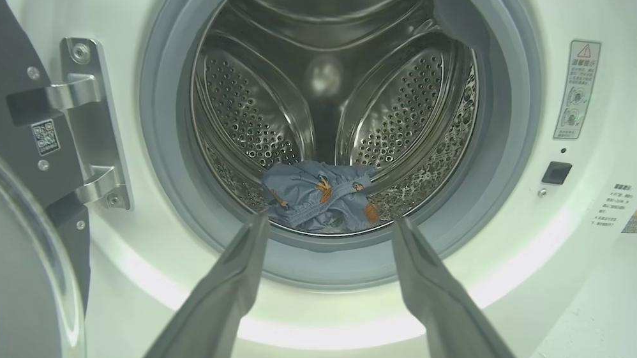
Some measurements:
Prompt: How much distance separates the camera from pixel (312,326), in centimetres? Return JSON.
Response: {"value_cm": 38.4}

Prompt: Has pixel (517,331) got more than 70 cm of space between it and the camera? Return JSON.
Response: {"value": false}

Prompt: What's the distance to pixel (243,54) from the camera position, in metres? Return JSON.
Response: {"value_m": 0.551}

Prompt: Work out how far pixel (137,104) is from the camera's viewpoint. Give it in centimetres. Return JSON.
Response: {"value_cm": 24.7}

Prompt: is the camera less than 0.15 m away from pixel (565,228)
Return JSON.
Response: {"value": false}

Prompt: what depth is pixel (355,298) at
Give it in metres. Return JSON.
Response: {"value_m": 0.368}

